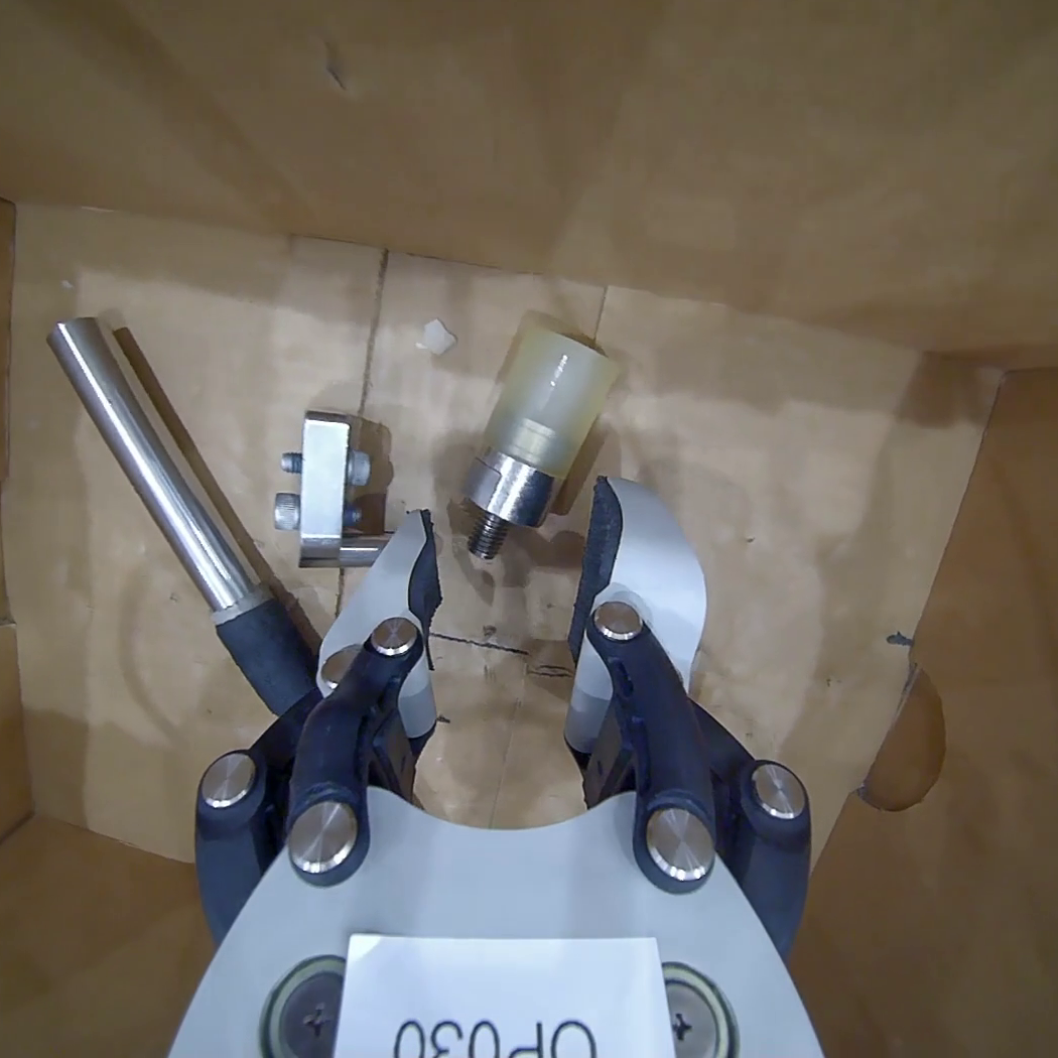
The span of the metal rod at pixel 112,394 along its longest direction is 9 centimeters.
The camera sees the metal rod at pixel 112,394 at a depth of 13 centimeters.
